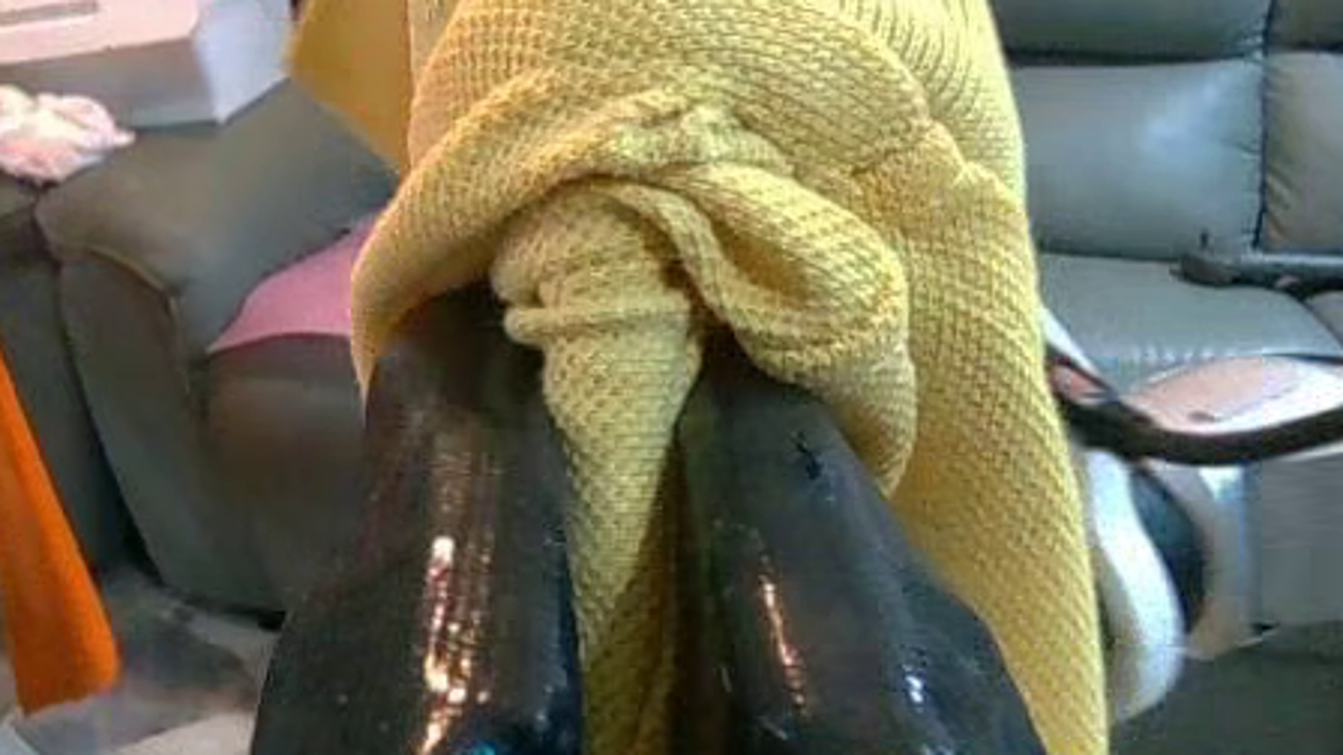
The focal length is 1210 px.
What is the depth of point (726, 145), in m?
0.08
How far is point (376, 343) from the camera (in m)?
0.09
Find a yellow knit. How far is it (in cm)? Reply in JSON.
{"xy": [652, 10], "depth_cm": 8.1}
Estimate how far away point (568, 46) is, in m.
0.08
